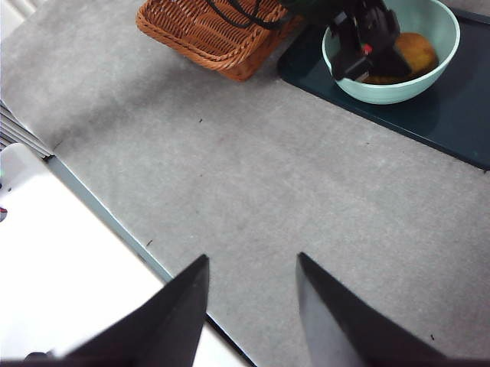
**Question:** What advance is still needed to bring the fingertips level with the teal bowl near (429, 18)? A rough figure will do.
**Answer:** 10 inches

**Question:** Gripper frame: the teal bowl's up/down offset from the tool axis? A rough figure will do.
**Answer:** Up 4 inches

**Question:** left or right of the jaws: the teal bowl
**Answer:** Right

